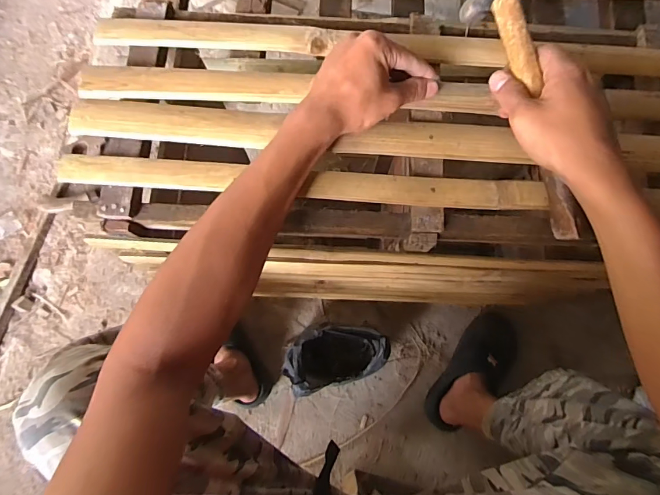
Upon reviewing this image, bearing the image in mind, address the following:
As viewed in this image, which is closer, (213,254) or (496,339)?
(213,254)

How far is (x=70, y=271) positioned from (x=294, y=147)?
86.5cm

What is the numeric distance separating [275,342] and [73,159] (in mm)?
612

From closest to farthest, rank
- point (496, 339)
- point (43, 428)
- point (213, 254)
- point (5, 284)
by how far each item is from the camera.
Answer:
point (213, 254) < point (43, 428) < point (496, 339) < point (5, 284)

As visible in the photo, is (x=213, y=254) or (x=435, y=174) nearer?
(x=213, y=254)

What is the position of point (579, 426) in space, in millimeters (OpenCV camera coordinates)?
(334, 240, 525)

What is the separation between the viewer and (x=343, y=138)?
0.396 metres

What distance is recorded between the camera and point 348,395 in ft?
2.930

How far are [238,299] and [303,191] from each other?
126 millimetres

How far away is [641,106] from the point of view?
1.337 feet

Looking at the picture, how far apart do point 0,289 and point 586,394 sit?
1.252 meters

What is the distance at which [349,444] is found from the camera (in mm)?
864

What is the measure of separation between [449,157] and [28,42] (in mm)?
1373

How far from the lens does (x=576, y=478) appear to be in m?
0.459

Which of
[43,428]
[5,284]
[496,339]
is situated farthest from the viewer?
[5,284]

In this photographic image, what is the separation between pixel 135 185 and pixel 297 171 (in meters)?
0.170

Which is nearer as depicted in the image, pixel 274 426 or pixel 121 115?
pixel 121 115

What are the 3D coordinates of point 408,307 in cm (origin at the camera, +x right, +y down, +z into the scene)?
(18.5, 14.2, 93.4)

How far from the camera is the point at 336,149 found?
0.401 meters

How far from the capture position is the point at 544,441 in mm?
560

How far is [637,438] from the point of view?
0.455 m

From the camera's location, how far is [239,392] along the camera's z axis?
807 mm

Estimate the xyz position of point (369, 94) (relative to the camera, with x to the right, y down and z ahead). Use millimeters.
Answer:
(35, -134, 347)
